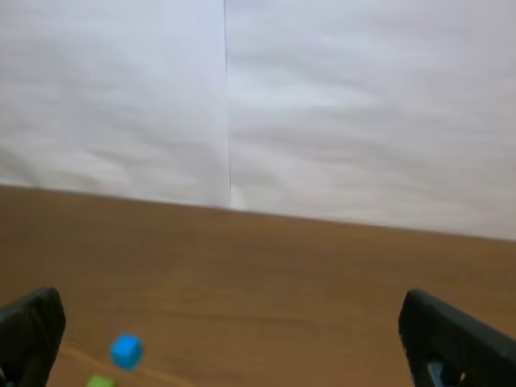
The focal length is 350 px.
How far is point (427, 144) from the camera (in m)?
0.568
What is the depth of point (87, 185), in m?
0.840
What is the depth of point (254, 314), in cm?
48.9
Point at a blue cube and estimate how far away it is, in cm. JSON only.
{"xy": [127, 349], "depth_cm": 42.2}
